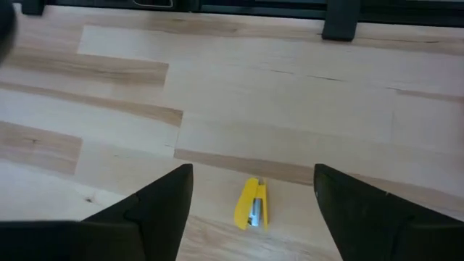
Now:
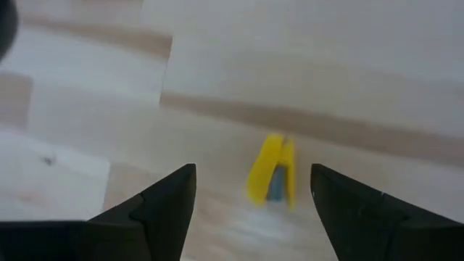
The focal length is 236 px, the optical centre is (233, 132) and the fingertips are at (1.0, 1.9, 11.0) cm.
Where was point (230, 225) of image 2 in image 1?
[223, 245]
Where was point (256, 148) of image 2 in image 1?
[240, 187]
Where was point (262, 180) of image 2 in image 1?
[245, 210]
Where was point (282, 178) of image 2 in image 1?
[259, 208]
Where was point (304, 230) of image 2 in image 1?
[278, 248]
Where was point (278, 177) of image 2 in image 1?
[256, 208]
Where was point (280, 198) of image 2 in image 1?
[258, 224]
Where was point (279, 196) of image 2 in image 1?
[257, 222]
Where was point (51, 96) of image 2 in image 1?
[94, 152]
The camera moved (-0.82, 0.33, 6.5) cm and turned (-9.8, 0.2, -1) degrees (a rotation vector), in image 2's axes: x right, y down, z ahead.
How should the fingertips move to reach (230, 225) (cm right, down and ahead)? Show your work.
Same point in image 1: (223, 245)
Lens distortion: small
Without the rotation = (223, 245) rotated by (9.8, -0.2, 1) degrees = (221, 199)
Disparity in y = 199 − 225 = -26 px
Pixels from centre = 199 − 132 = 67 px
Depth = (focal length × move down − pixels from centre × move ahead) ÷ disparity = (236 × 0.33 − 67 × 6.5) ÷ (-26) = (77.88 − 435.5) ÷ (-26) = -357.62 ÷ (-26) = 13.8 cm
Right of the camera = (x − centre x) × depth ÷ focal length = (230 − 233) × 13.8 ÷ 236 = -0.2 cm
Down from the camera = (y − centre y) × depth ÷ focal length = (225 − 132) × 13.8 ÷ 236 = 5.4 cm
Offset = (right, down, depth) − fingertips = (-0.2, 5.4, 13.8) − (1.0, 1.9, 11.0) = (-1.2, 3.5, 2.8) cm
Between the fingers? no
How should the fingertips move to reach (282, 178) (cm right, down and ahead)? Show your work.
Same point in image 1: (259, 208)
Lens distortion: small
Without the rotation = (259, 208) rotated by (9.8, -0.2, 1) degrees = (256, 166)
Disparity in x = 256 − 282 = -26 px
Pixels from centre = 256 − 233 = 23 px
Depth = (focal length × move right − pixels from centre × move ahead) ÷ disparity = (236 × (-0.82) − 23 × 6.5) ÷ (-26) = (-193.52 − 149.5) ÷ (-26) = -343.02 ÷ (-26) = 13.2 cm
Right of the camera = (x − centre x) × depth ÷ focal length = (282 − 233) × 13.2 ÷ 236 = 2.7 cm
Down from the camera = (y − centre y) × depth ÷ focal length = (178 − 132) × 13.2 ÷ 236 = 2.6 cm
Offset = (right, down, depth) − fingertips = (2.7, 2.6, 13.2) − (1.0, 1.9, 11.0) = (1.7, 0.7, 2.2) cm
Between the fingers? no
